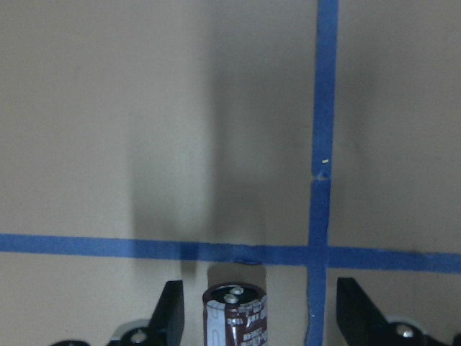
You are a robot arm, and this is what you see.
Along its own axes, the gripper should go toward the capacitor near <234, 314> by 1.2 cm left and 0.2 cm down.
